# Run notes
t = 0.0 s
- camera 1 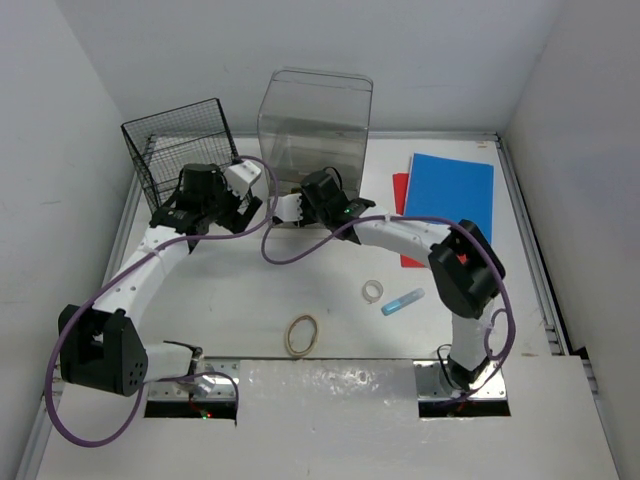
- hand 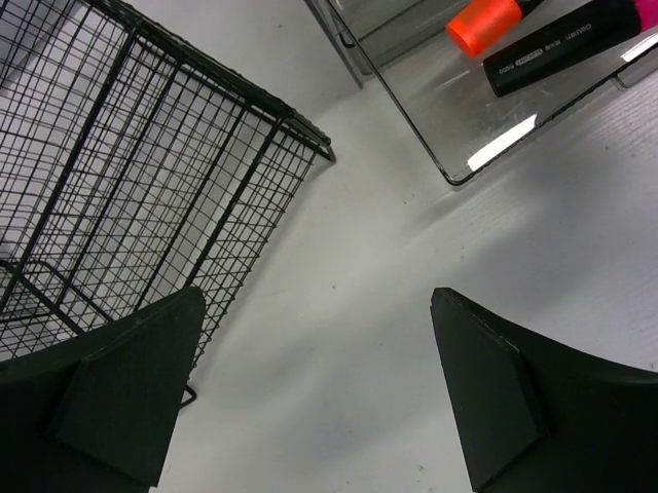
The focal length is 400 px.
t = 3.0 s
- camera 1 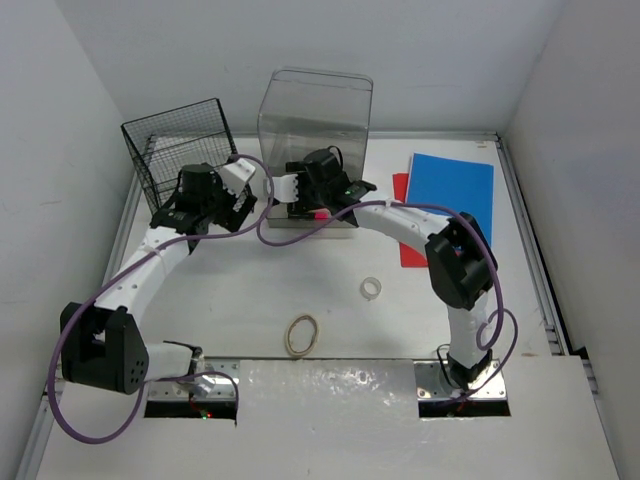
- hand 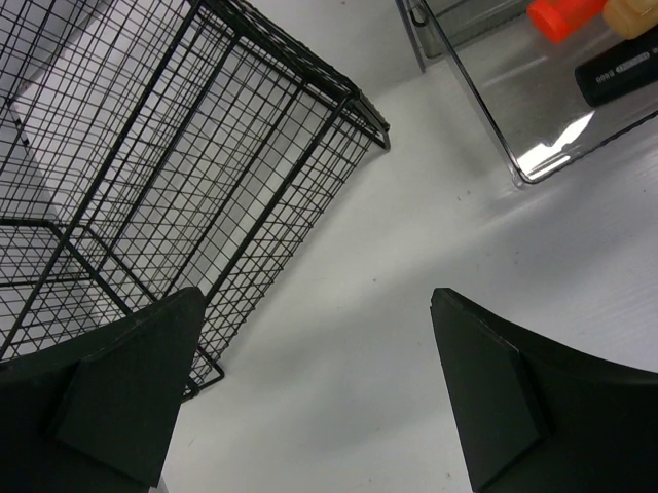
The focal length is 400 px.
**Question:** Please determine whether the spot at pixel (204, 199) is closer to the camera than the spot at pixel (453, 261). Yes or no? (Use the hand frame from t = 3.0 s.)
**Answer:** No

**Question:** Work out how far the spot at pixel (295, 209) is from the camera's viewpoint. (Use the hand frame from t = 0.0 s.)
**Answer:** Somewhere near 333 mm.

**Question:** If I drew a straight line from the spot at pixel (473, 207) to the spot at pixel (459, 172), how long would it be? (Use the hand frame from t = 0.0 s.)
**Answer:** My estimate is 28 mm.

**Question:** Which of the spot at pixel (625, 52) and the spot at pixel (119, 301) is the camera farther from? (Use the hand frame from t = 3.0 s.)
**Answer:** Looks like the spot at pixel (119, 301).

